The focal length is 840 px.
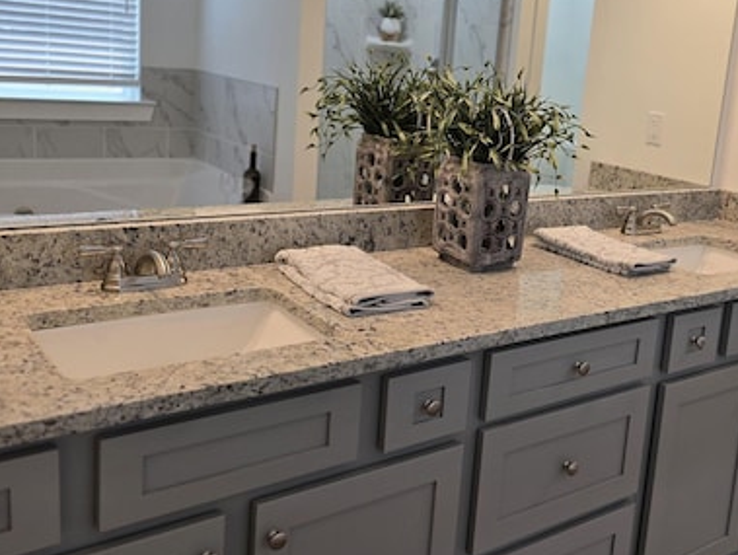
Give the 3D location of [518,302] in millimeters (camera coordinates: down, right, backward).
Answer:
(51, 303, -1678)

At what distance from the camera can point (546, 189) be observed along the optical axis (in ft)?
7.59

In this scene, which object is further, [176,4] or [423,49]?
[423,49]

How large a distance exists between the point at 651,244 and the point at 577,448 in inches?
32.1

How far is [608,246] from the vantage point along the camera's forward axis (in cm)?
205

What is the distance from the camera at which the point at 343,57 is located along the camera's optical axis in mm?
1896

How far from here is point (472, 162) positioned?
188 cm

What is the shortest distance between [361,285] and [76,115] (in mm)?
620

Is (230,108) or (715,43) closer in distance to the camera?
(230,108)

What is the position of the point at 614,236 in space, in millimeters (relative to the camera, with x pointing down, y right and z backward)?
(-117, 709, -2363)

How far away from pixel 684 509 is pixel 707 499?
9 centimetres

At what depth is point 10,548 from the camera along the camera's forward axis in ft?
3.81

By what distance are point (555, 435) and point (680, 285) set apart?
0.49m

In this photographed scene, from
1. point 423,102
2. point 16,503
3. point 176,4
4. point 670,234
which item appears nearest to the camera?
point 16,503

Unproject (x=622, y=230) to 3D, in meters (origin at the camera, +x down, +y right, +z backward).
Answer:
(-0.14, 0.75, -2.40)

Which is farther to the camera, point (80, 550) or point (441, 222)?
point (441, 222)

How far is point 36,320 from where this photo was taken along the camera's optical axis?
1.48m

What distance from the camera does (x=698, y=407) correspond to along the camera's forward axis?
6.41 feet

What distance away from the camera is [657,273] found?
6.47 feet

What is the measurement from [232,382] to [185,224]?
0.59 m

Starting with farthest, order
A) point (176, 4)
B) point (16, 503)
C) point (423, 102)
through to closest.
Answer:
point (423, 102)
point (176, 4)
point (16, 503)

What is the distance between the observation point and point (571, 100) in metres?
2.39

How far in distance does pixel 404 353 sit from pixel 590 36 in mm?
1420
